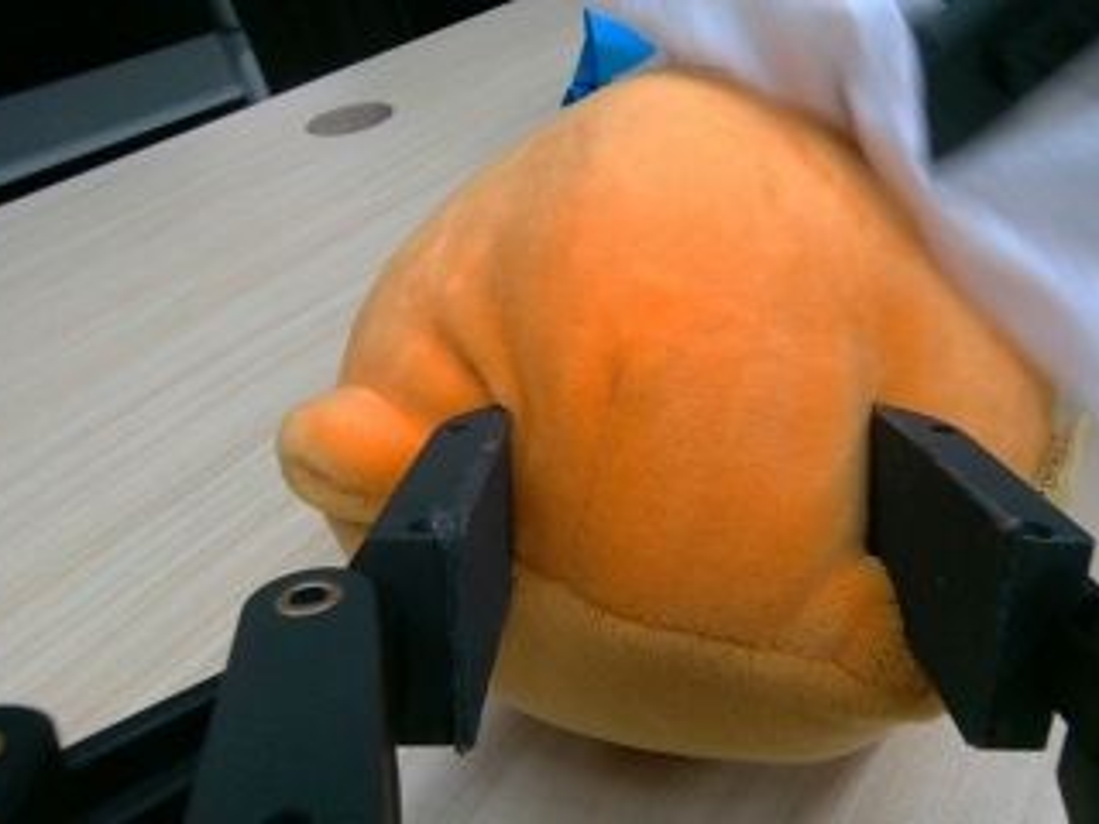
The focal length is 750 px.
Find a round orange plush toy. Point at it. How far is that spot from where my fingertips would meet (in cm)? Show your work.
Where the fingertips would meet: pixel (688, 461), depth ≈ 11.4 cm
Round orange plush toy: pixel (671, 396), depth ≈ 9.4 cm
Ahead = object depth - fingertip depth = 9.4 - 11.4 = -2.0 cm
Right of the fingertips ≈ -0.4 cm
Down from the fingertips ≈ -0.9 cm
Total distance = sqrt(ahead^2 + right^2 + down^2) = sqrt((-2.0)^2 + (-0.4)^2 + (-0.9)^2) = 2.2 cm
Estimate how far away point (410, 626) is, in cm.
7.0
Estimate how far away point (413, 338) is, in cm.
10.0
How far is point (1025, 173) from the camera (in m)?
0.12
